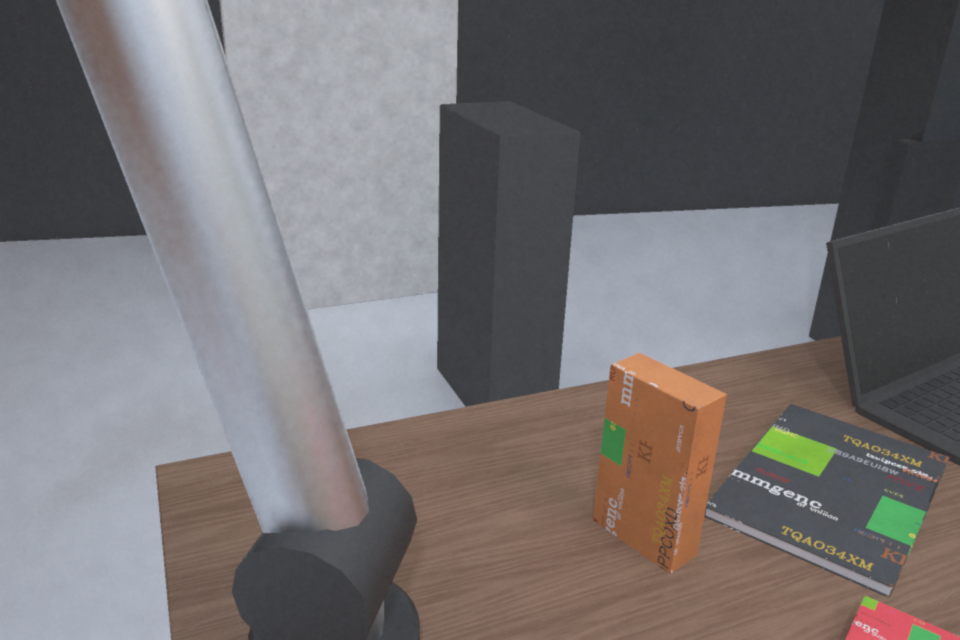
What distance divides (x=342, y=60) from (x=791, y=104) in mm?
2675

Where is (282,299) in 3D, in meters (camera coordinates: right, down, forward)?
(-0.114, -0.012, 0.466)

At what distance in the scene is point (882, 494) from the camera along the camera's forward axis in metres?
0.781

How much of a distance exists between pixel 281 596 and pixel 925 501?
610 mm

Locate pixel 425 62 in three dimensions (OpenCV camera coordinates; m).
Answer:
(-0.198, -0.935, 2.942)

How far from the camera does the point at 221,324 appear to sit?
17.87 inches

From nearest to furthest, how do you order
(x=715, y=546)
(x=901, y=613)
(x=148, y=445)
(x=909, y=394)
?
(x=901, y=613) → (x=715, y=546) → (x=909, y=394) → (x=148, y=445)

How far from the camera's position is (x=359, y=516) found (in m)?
0.527

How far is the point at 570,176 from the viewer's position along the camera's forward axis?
213.7 cm

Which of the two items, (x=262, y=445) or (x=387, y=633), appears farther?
(x=387, y=633)

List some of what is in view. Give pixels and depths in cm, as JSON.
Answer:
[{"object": "box", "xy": [657, 459], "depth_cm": 66.6}]

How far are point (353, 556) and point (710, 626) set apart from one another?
12.12 inches

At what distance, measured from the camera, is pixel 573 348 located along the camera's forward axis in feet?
9.611

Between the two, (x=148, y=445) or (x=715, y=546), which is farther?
(x=148, y=445)

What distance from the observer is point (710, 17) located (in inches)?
160.17

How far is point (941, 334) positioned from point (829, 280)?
80.30 inches

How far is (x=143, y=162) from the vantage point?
42.1 centimetres

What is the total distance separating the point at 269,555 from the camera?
1.632 ft
